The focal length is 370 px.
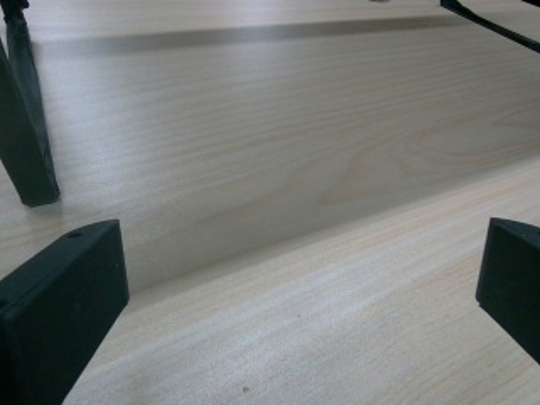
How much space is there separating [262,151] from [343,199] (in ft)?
0.166

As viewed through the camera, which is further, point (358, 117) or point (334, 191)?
point (358, 117)

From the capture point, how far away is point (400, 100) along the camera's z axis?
0.256 meters

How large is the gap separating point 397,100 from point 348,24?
5.61 inches

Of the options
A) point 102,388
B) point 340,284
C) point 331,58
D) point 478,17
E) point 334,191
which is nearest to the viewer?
point 102,388

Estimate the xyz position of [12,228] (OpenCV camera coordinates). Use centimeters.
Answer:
(-9.9, 1.0, 14.0)

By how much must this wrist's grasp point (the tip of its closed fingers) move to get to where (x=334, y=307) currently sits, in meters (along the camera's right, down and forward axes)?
(0.014, 0.031, 0.020)

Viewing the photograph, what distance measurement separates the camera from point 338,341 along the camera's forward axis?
12.4cm

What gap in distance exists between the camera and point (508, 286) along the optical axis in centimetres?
8.1

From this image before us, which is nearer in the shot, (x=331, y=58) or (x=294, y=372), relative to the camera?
(x=294, y=372)

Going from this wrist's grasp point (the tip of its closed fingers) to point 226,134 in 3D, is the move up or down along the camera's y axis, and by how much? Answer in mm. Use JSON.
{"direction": "up", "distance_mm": 45}

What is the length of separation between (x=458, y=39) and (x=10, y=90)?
0.396 m

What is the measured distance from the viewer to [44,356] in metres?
0.061

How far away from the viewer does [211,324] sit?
12.3cm

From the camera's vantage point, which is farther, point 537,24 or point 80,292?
point 537,24

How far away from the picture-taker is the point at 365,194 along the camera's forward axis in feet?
0.590

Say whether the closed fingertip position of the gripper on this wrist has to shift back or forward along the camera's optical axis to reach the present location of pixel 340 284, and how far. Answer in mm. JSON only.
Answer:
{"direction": "forward", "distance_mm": 28}

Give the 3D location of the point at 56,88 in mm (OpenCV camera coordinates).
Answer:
(-123, -66, 210)

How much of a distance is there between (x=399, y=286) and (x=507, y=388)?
0.152 feet

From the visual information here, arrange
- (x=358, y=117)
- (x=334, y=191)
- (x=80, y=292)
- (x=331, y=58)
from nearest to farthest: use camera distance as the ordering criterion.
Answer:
1. (x=80, y=292)
2. (x=334, y=191)
3. (x=358, y=117)
4. (x=331, y=58)

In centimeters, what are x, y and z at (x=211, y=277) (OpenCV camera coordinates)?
(-2.2, 2.8, 13.6)

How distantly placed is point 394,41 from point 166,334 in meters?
0.328

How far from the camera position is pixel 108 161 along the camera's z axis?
17.3 centimetres

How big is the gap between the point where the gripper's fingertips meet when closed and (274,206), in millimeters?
54

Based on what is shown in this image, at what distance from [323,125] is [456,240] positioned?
99 millimetres

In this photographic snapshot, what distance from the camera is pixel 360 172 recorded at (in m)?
0.192

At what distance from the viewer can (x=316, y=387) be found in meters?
0.112
